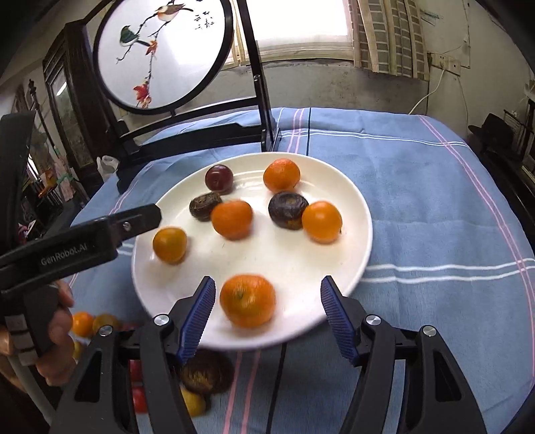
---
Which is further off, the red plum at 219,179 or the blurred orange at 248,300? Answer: red plum
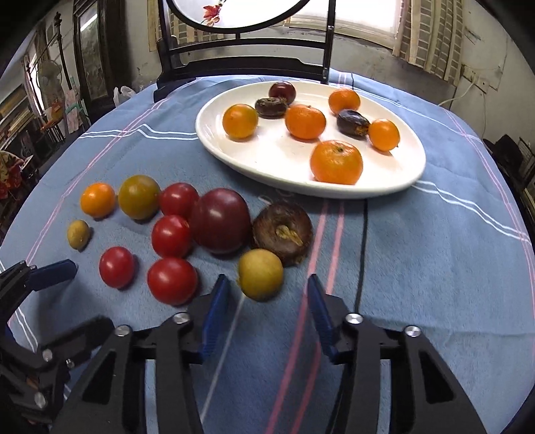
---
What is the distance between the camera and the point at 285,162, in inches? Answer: 7.2
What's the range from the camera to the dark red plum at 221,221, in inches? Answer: 4.5
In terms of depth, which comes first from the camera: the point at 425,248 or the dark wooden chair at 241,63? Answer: point at 425,248
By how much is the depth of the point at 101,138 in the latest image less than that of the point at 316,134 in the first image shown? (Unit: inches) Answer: 5.2
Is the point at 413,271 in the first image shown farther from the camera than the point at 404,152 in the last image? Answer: No.
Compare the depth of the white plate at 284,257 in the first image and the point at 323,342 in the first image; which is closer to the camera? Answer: point at 323,342 in the first image
